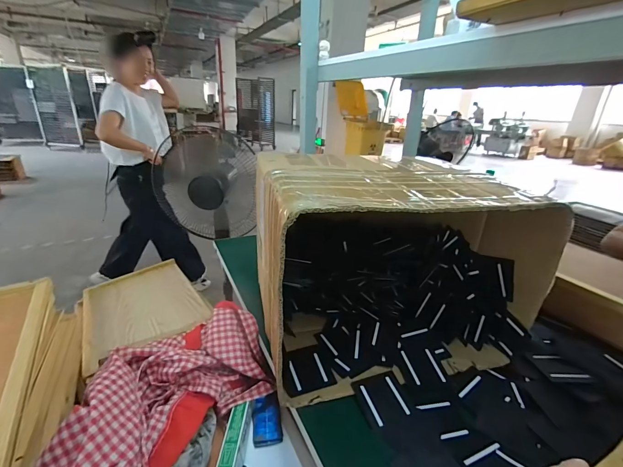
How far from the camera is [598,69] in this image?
2.449 feet

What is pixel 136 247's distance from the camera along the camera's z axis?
1991 millimetres

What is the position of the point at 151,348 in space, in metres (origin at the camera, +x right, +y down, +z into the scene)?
(-0.292, 0.209, 0.561)

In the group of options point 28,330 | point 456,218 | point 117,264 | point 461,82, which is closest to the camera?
point 28,330

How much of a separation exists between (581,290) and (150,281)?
4.123 ft

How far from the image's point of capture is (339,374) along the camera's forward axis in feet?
1.74

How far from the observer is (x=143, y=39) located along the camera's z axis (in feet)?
4.88

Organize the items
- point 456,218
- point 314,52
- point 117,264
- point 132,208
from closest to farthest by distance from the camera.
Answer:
point 456,218
point 314,52
point 132,208
point 117,264

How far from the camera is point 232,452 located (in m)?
0.45

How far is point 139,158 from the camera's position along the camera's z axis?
1654 mm

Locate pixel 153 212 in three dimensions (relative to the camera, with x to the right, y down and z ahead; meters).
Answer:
(-0.984, -0.132, 1.920)

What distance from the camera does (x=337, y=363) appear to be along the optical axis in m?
0.55

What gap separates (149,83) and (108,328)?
1313mm

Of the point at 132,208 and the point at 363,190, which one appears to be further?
the point at 132,208

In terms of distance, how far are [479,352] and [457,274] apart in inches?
6.23

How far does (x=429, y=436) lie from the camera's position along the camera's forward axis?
449mm

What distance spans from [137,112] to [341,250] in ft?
4.82

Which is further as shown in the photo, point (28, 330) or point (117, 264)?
point (117, 264)

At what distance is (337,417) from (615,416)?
409 mm

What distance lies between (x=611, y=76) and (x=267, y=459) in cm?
110.3

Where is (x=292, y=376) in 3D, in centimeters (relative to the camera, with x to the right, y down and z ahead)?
(-3.3, 24.2, 52.1)

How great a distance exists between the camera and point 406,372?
534 millimetres

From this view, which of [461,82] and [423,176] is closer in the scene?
[423,176]
